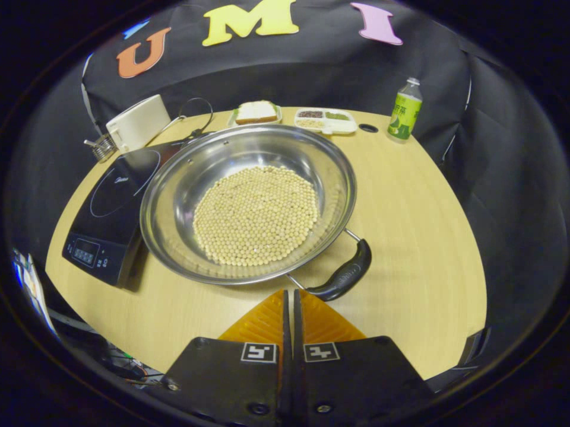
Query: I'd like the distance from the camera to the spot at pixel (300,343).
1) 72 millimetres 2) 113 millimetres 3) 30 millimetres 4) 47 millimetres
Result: 1) 72 millimetres
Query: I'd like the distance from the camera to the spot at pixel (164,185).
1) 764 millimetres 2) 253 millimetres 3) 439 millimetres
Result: 2) 253 millimetres
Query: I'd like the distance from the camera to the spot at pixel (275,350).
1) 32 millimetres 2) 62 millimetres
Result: 2) 62 millimetres
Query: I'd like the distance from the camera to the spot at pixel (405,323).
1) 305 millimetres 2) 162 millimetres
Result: 2) 162 millimetres
